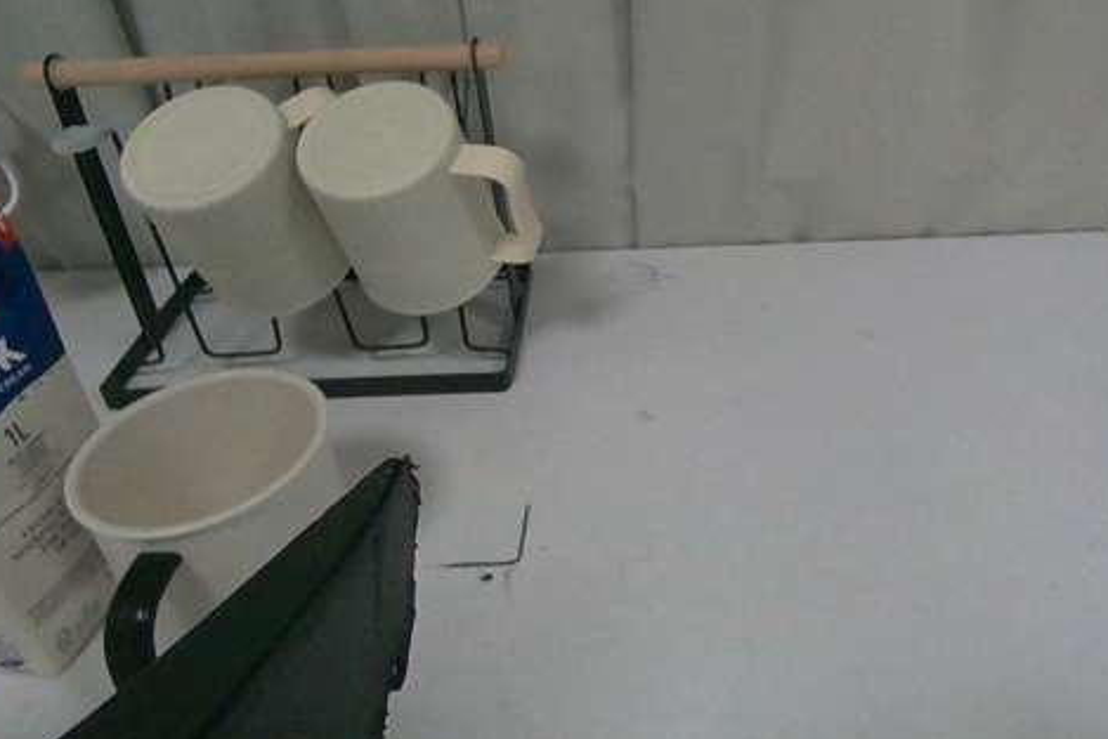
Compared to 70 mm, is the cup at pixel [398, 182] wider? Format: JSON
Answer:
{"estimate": true}
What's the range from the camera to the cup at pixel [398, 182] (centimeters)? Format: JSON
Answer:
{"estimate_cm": 42}
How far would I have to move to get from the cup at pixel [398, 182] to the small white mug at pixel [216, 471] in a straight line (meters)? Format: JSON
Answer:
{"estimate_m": 0.15}
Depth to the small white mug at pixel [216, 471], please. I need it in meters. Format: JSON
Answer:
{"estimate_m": 0.42}
